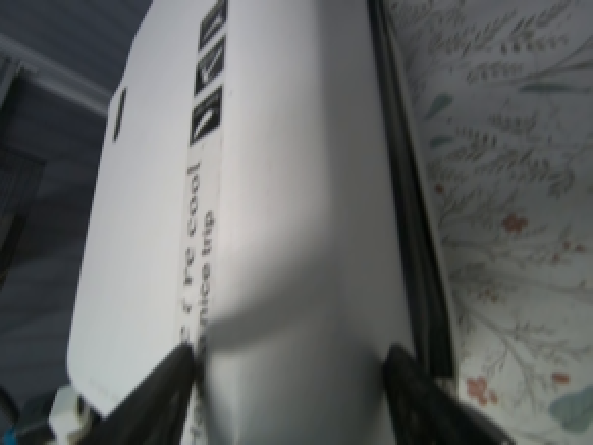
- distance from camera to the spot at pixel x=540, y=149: 20.7 cm.
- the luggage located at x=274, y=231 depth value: 8.9 cm.
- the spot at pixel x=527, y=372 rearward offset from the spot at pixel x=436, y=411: 11.7 cm.
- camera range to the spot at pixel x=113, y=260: 18.4 cm.
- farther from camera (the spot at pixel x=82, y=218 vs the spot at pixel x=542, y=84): The spot at pixel x=82, y=218.
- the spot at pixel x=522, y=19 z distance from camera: 23.4 cm.
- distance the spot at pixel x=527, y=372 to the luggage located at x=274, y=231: 22.3 cm.
